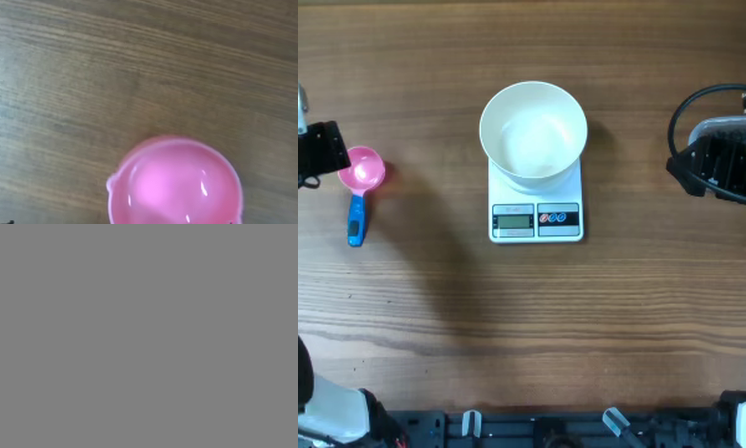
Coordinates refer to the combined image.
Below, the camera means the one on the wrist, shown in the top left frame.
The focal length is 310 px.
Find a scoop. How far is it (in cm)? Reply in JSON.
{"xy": [174, 200], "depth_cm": 20.1}
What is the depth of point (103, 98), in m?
0.203
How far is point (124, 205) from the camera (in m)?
0.186
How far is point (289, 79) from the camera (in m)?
0.219
